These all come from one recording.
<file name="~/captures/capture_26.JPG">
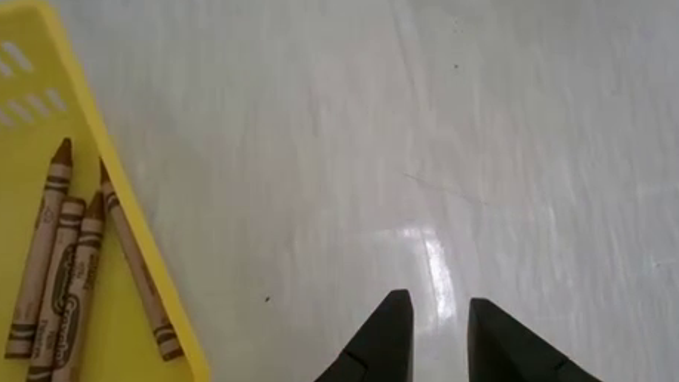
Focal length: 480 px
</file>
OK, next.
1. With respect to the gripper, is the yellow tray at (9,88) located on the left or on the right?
To center on the yellow tray at (9,88), the arm must translate left.
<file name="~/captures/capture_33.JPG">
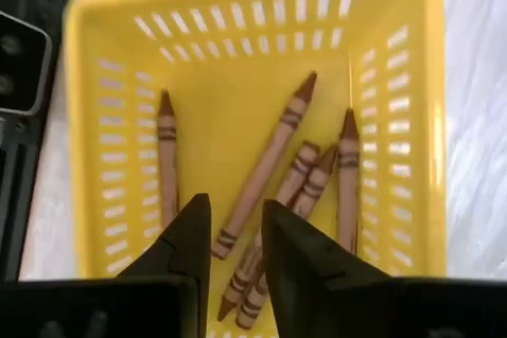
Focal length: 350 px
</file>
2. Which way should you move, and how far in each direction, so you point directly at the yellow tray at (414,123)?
The horizontal and vertical correction to target the yellow tray at (414,123) is 4.9 centimetres to the right and 3.0 centimetres up.
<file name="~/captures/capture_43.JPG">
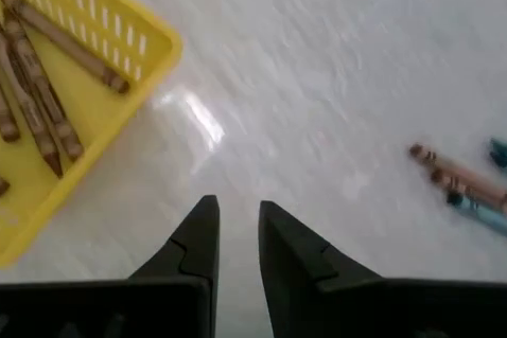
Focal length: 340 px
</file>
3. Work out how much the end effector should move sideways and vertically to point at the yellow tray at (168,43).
Along its own axes, the gripper should go toward the yellow tray at (168,43) by 2.8 centimetres to the left and 5.0 centimetres up.
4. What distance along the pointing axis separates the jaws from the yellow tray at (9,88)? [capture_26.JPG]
The forward distance from the fingertips along the tool axis to the yellow tray at (9,88) is 9.9 centimetres.
